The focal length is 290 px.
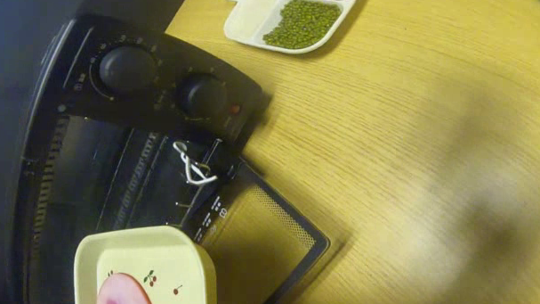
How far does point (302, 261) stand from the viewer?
161 millimetres

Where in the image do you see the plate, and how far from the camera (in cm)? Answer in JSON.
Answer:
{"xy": [178, 257], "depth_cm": 15.2}

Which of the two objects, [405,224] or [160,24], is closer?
[405,224]

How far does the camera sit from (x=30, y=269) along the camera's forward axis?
167mm

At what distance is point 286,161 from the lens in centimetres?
24.1

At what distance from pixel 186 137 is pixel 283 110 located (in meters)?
0.089

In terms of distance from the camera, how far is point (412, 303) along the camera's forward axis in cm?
14.8

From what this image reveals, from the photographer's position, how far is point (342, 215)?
0.652ft

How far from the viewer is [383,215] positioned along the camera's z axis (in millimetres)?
181

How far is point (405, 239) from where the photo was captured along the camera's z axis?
167 mm

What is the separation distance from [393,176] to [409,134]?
0.115 ft

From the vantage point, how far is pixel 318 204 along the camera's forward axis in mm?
213

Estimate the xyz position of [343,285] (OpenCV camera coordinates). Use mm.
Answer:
(58, 104, 181)

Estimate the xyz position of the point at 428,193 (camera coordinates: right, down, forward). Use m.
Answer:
(0.105, 0.024, 0.166)

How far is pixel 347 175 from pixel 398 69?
0.335ft

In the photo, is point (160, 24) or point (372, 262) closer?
point (372, 262)

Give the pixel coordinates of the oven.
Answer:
[97, 155]

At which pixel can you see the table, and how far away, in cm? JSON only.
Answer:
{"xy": [434, 110], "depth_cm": 17.4}

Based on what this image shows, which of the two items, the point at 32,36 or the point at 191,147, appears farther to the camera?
the point at 32,36

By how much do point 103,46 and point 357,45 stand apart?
187 millimetres
